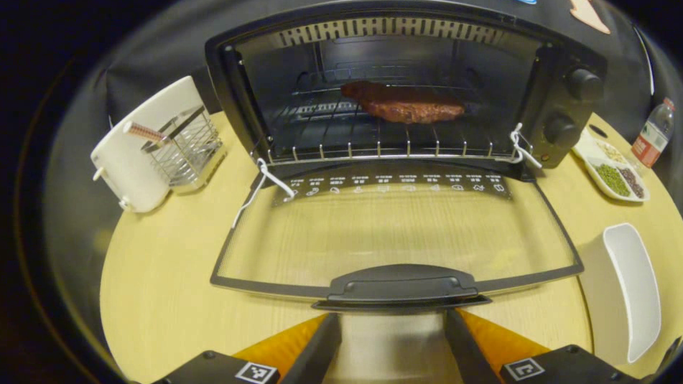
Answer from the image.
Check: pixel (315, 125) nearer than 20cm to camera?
No.

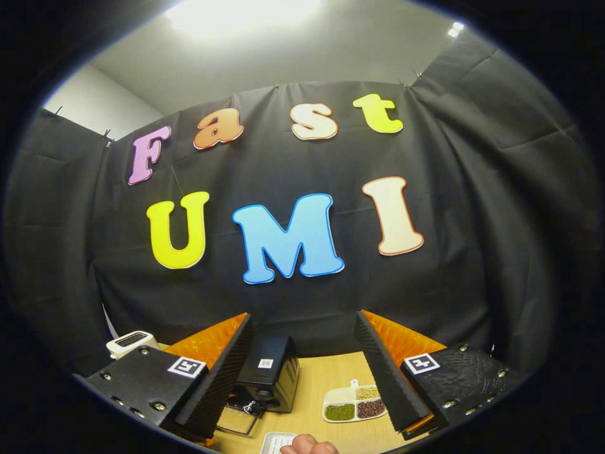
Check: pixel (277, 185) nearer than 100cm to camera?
Yes.

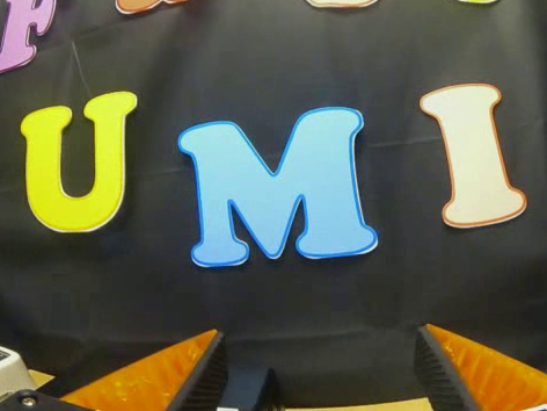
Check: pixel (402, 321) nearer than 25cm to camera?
No.

